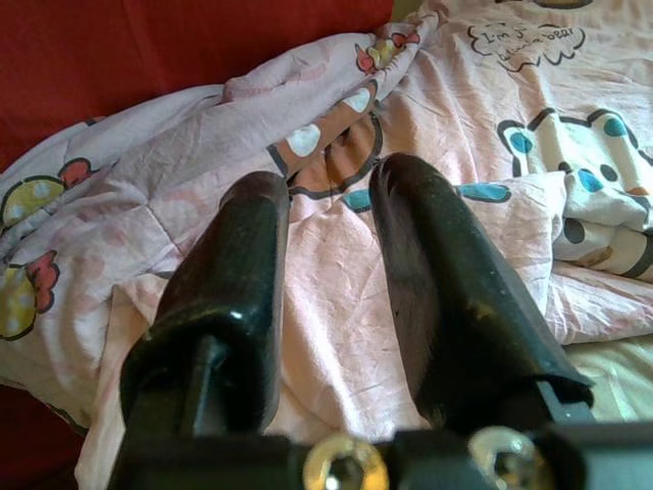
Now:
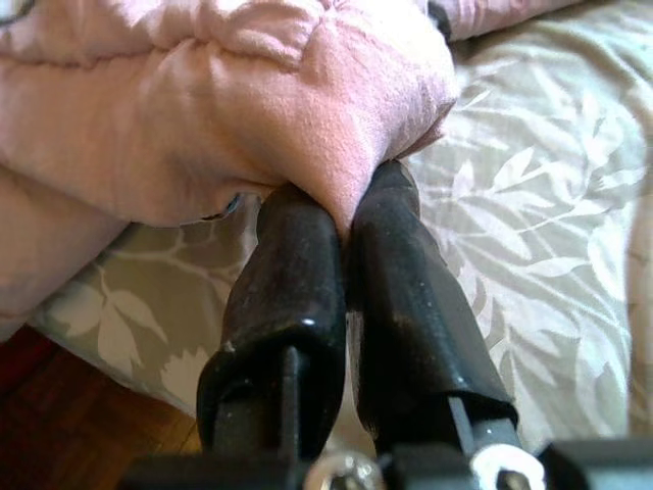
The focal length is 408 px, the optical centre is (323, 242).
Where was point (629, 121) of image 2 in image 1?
out of view
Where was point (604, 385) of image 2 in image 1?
out of view
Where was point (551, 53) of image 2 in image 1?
[630, 375]
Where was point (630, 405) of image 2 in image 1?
out of view
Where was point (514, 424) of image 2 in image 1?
on the gripper
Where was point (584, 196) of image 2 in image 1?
out of view
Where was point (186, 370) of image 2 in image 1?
out of view
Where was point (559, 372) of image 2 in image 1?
out of view
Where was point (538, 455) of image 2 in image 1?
on the gripper
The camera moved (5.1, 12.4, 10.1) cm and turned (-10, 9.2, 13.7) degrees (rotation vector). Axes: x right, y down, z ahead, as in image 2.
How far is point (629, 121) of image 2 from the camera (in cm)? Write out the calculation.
Match in image 1: out of view, so can't triangulate
Estimated depth ≈ 25.8 cm
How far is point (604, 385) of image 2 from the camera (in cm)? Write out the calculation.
Match in image 1: out of view, so can't triangulate
Estimated depth ≈ 19.1 cm
